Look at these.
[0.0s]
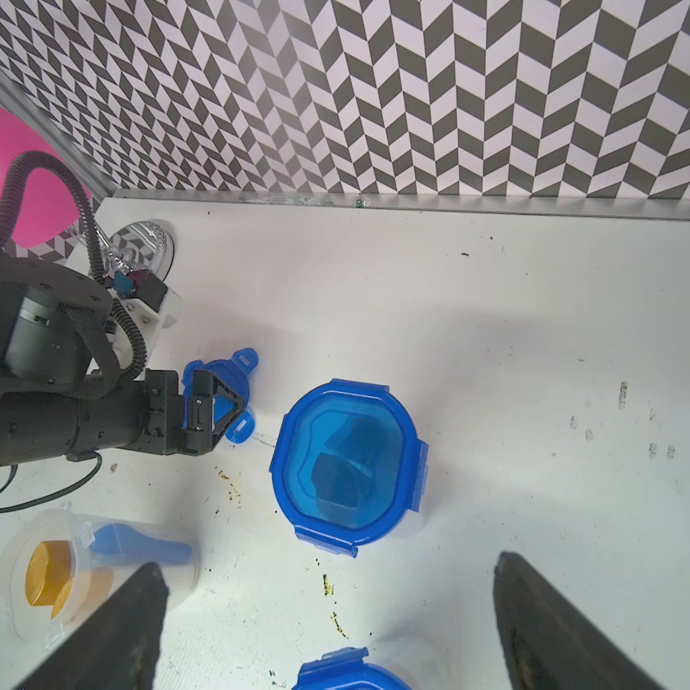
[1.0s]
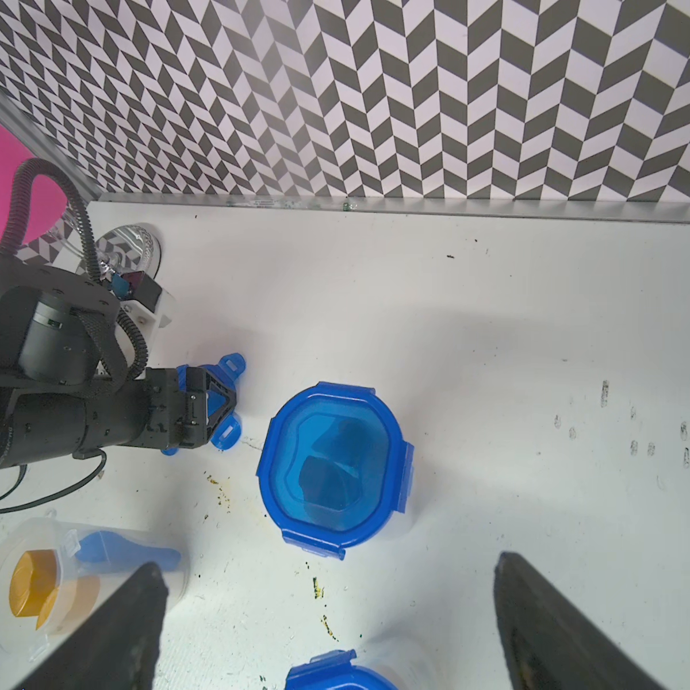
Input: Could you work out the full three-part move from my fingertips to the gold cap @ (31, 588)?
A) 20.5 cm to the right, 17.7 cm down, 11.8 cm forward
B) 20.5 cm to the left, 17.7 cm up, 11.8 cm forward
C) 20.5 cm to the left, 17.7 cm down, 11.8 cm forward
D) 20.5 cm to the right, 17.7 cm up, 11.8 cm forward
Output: C)
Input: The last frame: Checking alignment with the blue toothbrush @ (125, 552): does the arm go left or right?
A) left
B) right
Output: A)
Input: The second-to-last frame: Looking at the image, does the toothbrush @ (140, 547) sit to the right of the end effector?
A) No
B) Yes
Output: A)
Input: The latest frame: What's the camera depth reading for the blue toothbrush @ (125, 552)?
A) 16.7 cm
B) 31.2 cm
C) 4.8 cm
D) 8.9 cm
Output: B)
